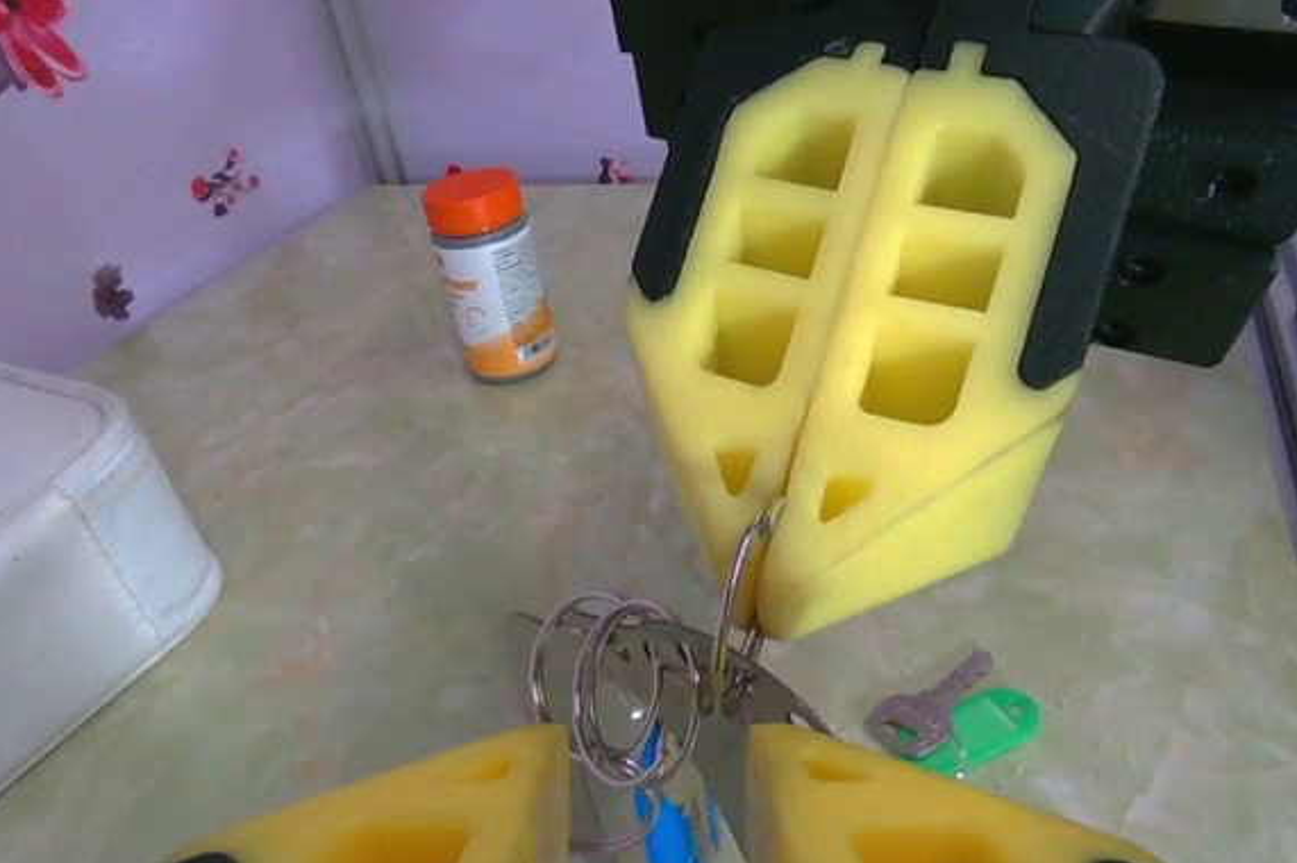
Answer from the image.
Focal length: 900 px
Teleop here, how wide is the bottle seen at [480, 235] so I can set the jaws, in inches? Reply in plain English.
The real-world width of the bottle seen at [480, 235] is close to 2.0 in.

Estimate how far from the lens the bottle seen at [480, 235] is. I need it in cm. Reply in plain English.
Looking through the camera, the bottle seen at [480, 235] is about 45.8 cm away.

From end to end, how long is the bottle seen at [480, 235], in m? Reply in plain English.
End to end, the bottle seen at [480, 235] spans about 0.114 m.

